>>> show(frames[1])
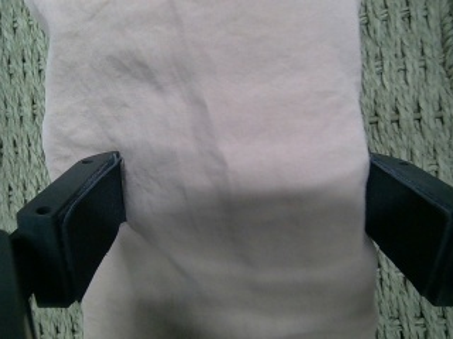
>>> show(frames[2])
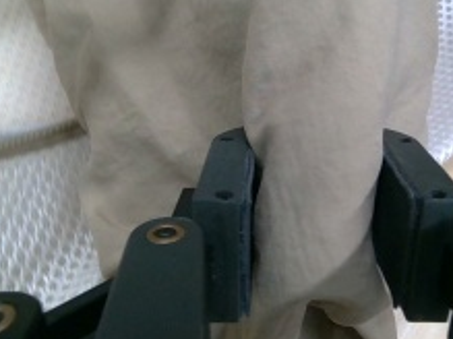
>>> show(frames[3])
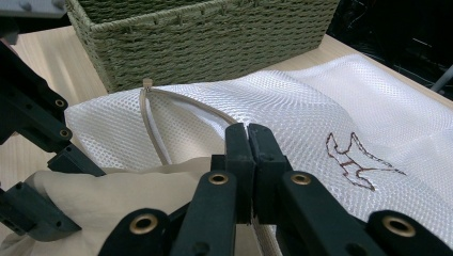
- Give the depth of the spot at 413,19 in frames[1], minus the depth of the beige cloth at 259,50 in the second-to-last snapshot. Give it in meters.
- 0.067 metres
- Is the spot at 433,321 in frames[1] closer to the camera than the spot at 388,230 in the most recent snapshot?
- no
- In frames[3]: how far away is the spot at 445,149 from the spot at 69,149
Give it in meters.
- around 0.389 metres
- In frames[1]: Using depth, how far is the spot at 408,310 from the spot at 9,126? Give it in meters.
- around 0.227 metres
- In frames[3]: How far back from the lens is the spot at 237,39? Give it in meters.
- around 0.304 metres
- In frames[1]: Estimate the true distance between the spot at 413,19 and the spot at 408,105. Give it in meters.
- around 0.044 metres
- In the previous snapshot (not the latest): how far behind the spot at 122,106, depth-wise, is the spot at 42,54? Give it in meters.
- around 0.052 metres
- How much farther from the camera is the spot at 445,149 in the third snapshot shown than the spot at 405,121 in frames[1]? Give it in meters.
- 0.127 metres
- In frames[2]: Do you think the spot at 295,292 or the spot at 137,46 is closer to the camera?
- the spot at 295,292
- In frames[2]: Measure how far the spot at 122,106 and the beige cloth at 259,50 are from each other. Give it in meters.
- around 0.044 metres
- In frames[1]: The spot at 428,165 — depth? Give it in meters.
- around 0.151 metres
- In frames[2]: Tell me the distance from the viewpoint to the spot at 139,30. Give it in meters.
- around 0.114 metres
